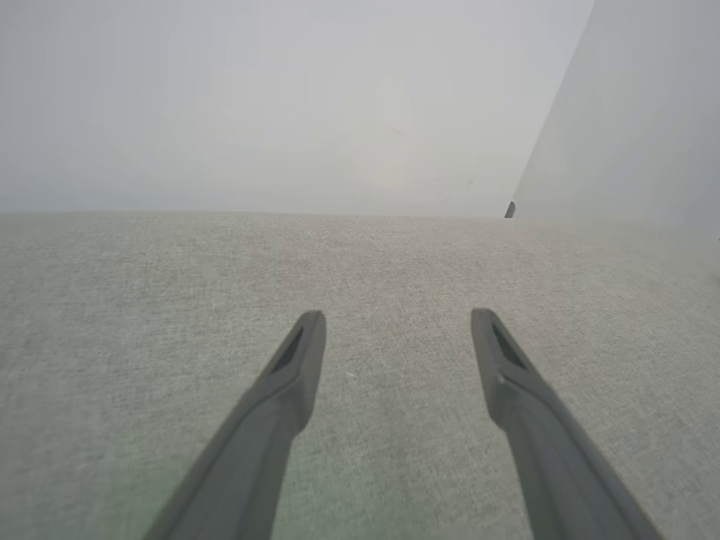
Q: depth of the surface at (661, 410)
Answer in meters.
A: 0.175
Q: How far away from the viewer does the surface at (550, 334) sit in meters?
A: 0.208
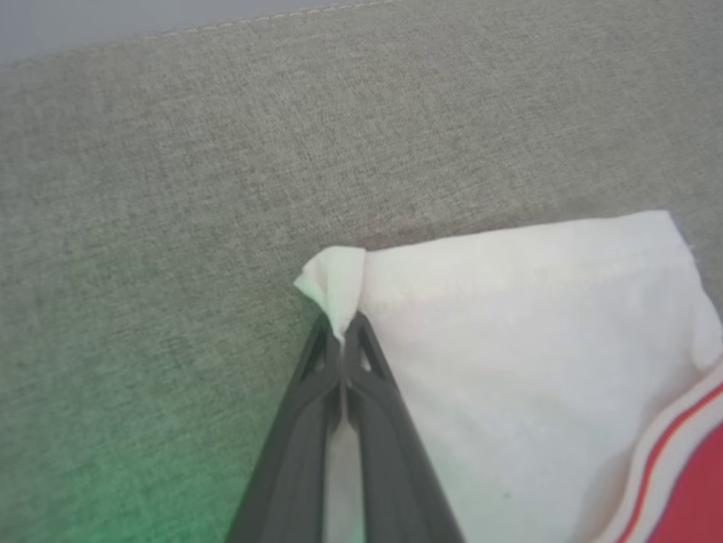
Q: depth of the white sleeve at (545, 340)
Answer in meters.
A: 0.114
Q: How far away from the viewer does the surface at (19, 523) sit in meters?
A: 0.082
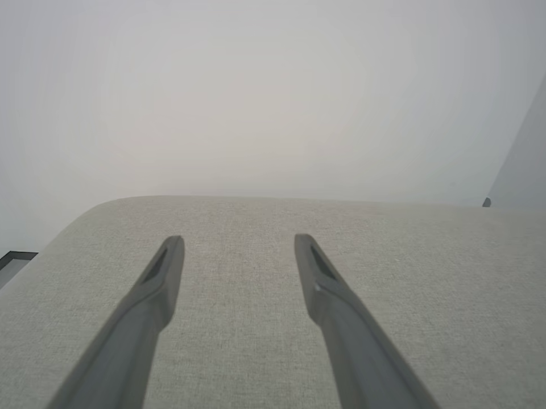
Q: depth of the surface at (439, 232)
Answer in meters.
A: 0.397
Q: How far away from the viewer does the surface at (135, 258) sit in meters?
A: 0.324
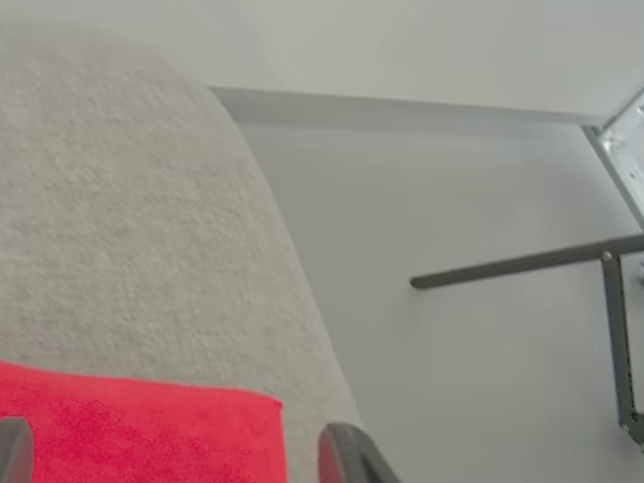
Q: depth of the surface at (52, 0)
Answer in meters.
A: 0.635
Q: How far away from the viewer does the surface at (121, 162) sit in meters?
A: 0.318
